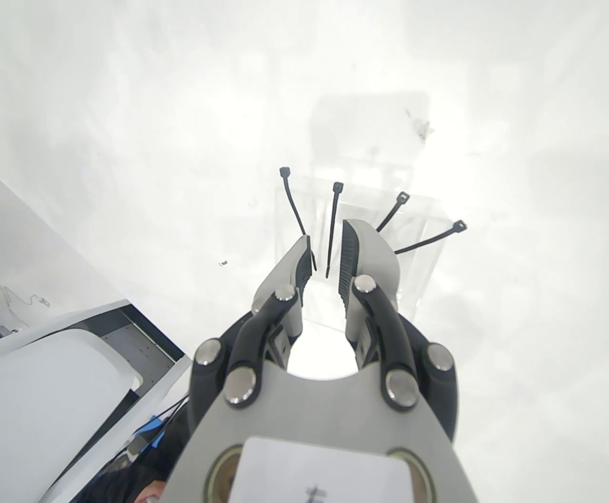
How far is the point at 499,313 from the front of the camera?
14.7cm

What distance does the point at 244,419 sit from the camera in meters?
0.052

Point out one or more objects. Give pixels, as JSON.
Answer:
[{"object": "clear stand", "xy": [429, 272]}]

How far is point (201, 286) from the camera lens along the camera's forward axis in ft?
0.811

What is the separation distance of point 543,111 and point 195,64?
21.2 cm

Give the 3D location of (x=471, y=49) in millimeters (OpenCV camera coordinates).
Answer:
(73, -91, 104)

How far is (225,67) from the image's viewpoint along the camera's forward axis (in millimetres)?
145

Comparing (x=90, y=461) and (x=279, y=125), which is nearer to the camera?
(x=279, y=125)

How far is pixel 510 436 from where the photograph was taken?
0.591 ft

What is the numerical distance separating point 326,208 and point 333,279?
62 millimetres

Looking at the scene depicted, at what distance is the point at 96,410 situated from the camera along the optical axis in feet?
0.976

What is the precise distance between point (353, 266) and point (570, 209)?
0.124 metres

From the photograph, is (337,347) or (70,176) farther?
(70,176)

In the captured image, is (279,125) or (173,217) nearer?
(279,125)

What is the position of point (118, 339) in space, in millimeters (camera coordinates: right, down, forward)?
(-535, 273, 556)

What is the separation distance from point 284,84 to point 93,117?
0.202 metres

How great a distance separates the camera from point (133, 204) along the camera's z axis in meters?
0.229

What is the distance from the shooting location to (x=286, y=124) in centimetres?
14.6
